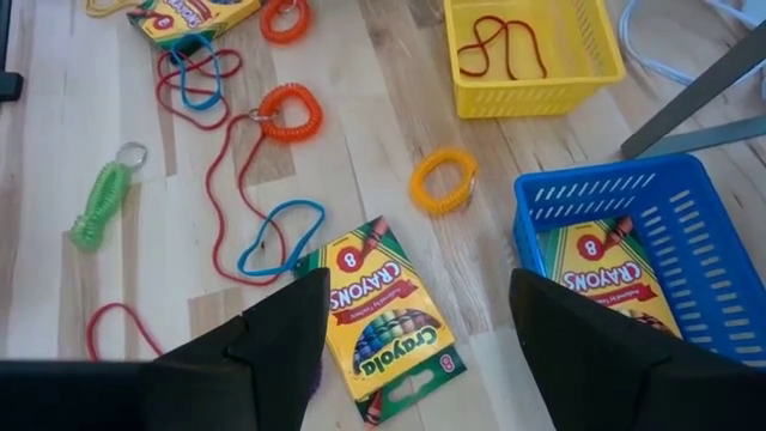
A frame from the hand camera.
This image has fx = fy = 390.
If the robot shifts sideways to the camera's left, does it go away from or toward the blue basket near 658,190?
away from
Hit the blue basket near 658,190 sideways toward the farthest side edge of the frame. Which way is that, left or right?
left
